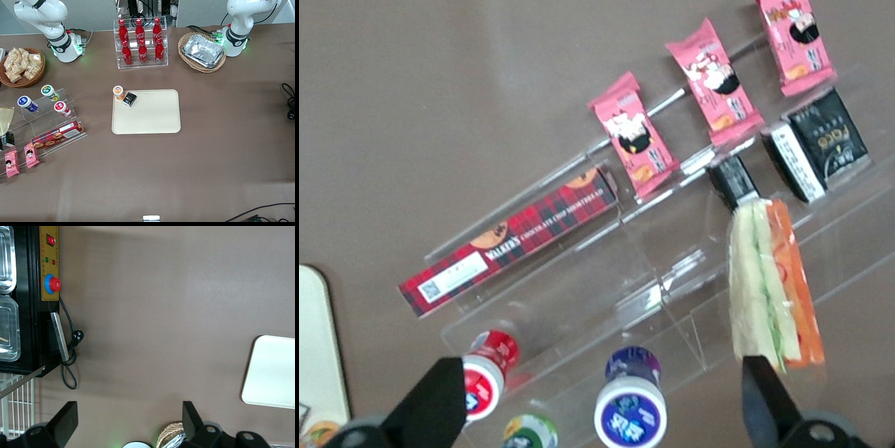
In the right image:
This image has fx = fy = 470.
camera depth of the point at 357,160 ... 23.7 in
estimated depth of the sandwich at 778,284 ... 14.0 in
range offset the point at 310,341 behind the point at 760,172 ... 5.2 in
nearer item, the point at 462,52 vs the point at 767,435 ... the point at 767,435
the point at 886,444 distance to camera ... 22.9 in
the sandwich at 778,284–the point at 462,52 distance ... 17.6 in
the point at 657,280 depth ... 22.8 in
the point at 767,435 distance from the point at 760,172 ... 17.0 in
